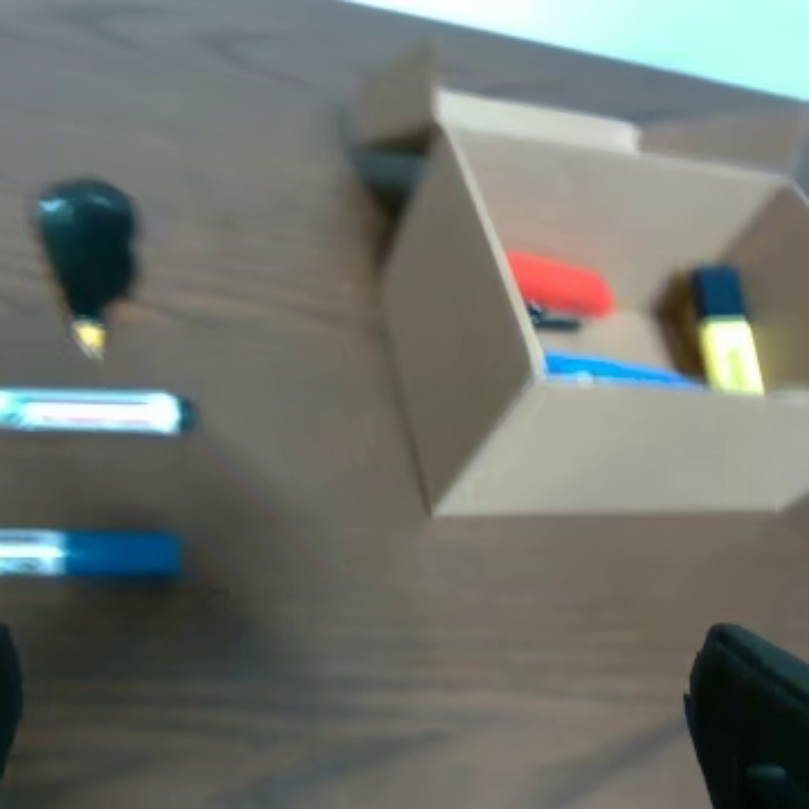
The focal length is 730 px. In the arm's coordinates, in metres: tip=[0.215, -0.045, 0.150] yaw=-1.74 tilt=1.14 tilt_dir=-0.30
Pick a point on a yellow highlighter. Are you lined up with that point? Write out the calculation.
Yellow highlighter: pixel (726, 335)
Spot straight below the gripper: below the picture
Gap right in the picture ≈ 0.232 m
Gap up in the picture ≈ 0.224 m
Picture right, in the arm's axes = (cos(yaw), sin(yaw)) = (cos(-1.74), sin(-1.74)) = (-0.168, -0.986)
Picture up, in the arm's axes = (-sin(yaw), cos(yaw)) = (0.986, -0.168)
Move = gap right × picture right + gap up × picture up = 0.232 × (-0.168, -0.986) + 0.224 × (0.986, -0.168) = (0.182, -0.266) m
Target = tip + move = (0.215, -0.045) + (0.182, -0.266) = (0.397, -0.311) m
Length of the move = √(0.182² + (-0.266)²) = 0.322 m
Lined up (within 0.02 m)? 0.322 ≥ 0.02, so no
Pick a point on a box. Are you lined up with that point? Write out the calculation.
Box: pixel (610, 194)
Spot straight below the gripper: below the picture
Gap right in the picture ≈ 0.152 m
Gap up in the picture ≈ 0.264 m
Picture right, in the arm's axes = (cos(yaw), sin(yaw)) = (cos(-1.74), sin(-1.74)) = (-0.168, -0.986)
Picture up, in the arm's axes = (-sin(yaw), cos(yaw)) = (0.986, -0.168)
Move = gap right × picture right + gap up × picture up = 0.152 × (-0.168, -0.986) + 0.264 × (0.986, -0.168) = (0.235, -0.194) m
Target = tip + move = (0.215, -0.045) + (0.235, -0.194) = (0.450, -0.239) m
Length of the move = √(0.235² + (-0.194)²) = 0.305 m
Lined up (within 0.02 m)? 0.305 ≥ 0.02, so no
